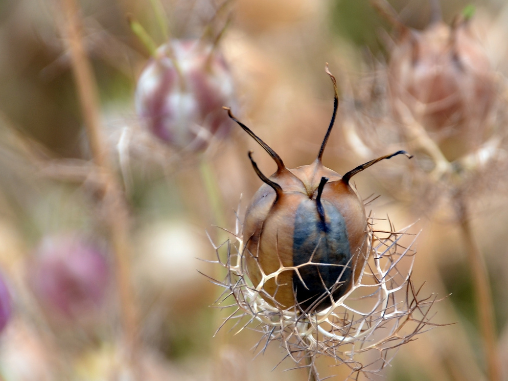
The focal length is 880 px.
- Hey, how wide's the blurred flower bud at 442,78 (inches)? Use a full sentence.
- The blurred flower bud at 442,78 has a width of 0.9 inches.
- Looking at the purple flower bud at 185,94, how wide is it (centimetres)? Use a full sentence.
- From the image, the width of the purple flower bud at 185,94 is estimated at 2.2 centimetres.
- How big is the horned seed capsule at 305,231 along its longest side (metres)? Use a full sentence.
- In the real world, the longest dimension of the horned seed capsule at 305,231 is about 0.038 metres.
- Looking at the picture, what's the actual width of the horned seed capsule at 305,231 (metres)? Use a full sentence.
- Side to side, the width of the horned seed capsule at 305,231 is about 0.019 metres.
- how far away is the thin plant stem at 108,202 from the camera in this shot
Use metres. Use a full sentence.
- In camera coordinates, the thin plant stem at 108,202 has a depth of 0.215 metres.
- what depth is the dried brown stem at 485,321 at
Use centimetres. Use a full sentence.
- From the lens, the dried brown stem at 485,321 is about 19.6 centimetres away.
